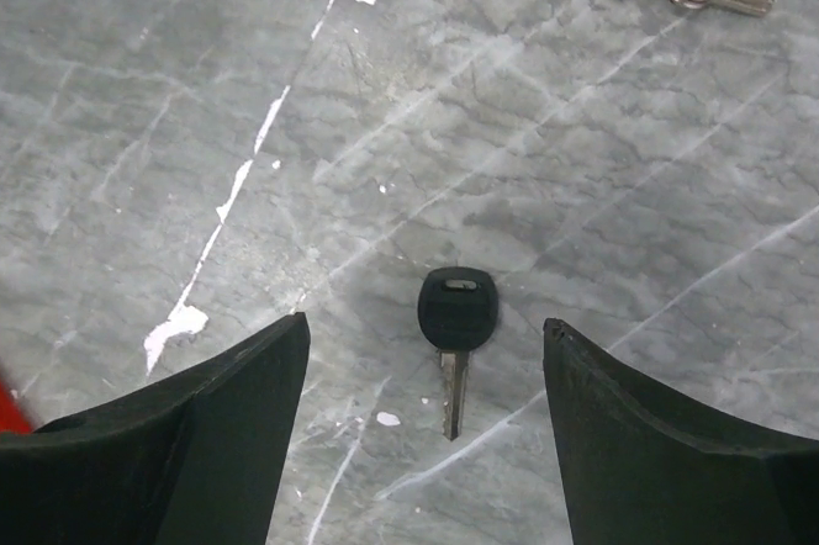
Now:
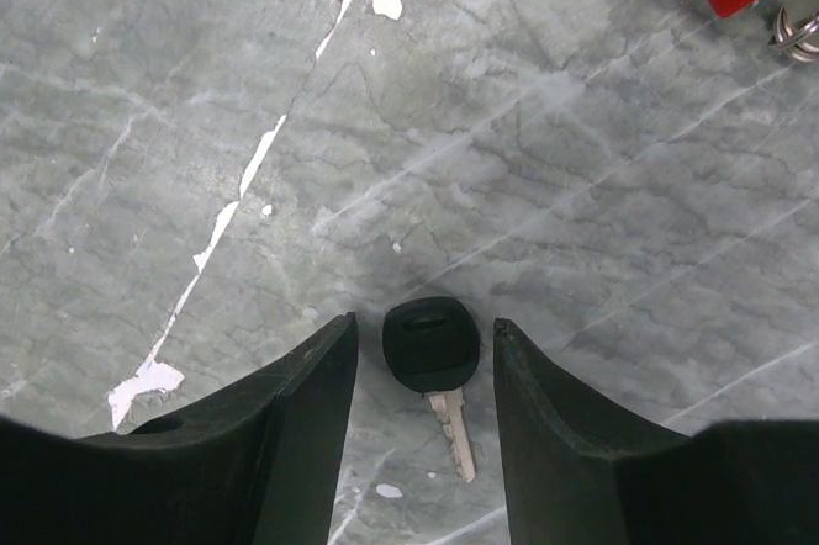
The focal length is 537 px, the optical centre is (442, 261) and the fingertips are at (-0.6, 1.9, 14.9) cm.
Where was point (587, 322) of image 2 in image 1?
[548, 245]
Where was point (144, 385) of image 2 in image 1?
[175, 328]
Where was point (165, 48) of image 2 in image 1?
[196, 40]
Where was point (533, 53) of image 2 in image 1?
[480, 22]
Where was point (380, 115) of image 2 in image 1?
[364, 80]
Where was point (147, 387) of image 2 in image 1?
[177, 330]
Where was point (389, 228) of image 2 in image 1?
[375, 173]
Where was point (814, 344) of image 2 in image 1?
[747, 253]
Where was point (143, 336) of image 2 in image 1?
[175, 282]
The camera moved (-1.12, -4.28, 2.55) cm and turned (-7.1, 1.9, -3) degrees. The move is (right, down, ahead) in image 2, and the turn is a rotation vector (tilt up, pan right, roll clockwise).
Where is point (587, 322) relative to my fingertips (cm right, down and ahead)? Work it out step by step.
Same point in image 1: (548, 245)
Lens distortion: small
Without the rotation = (548, 245) rotated by (7.1, -1.9, 3) degrees = (533, 183)
Disparity in y = 183 - 322 = -139 px
Pixels from centre = 183 - 261 = -78 px
Depth = (focal length × move down - pixels from centre × move ahead) / disparity = (537 × (-4.28) - (-78) × 2.55) / (-139) = (-2298.36 - (-198.9)) / (-139) = -2099.46 / (-139) = 15.1 cm
Right of the camera = (x - centre x) × depth / focal length = (587 - 442) × 15.1 / 537 = 4.1 cm
Down from the camera = (y - centre y) × depth / focal length = (322 - 261) × 15.1 / 537 = 1.7 cm
Offset = (right, down, depth) - fingertips = (4.1, 1.7, 15.1) - (-0.6, 1.9, 14.9) = (4.7, -0.2, 0.2) cm
Between the fingers? maybe
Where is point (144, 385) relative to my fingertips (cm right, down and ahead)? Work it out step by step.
Same point in image 1: (175, 328)
Lens distortion: small
Without the rotation = (175, 328) rotated by (7.1, -1.9, 3) degrees = (153, 247)
Disparity in y = 247 - 385 = -138 px
Pixels from centre = 247 - 261 = -14 px
Depth = (focal length × move down - pixels from centre × move ahead) / disparity = (537 × (-4.28) - (-14) × 2.55) / (-138) = (-2298.36 - (-35.7)) / (-138) = -2262.66 / (-138) = 16.4 cm
Right of the camera = (x - centre x) × depth / focal length = (144 - 442) × 16.4 / 537 = -9.1 cm
Down from the camera = (y - centre y) × depth / focal length = (385 - 261) × 16.4 / 537 = 3.8 cm
Offset = (right, down, depth) - fingertips = (-9.1, 3.8, 16.4) - (-0.6, 1.9, 14.9) = (-8.5, 1.9, 1.5) cm
Between the fingers? no
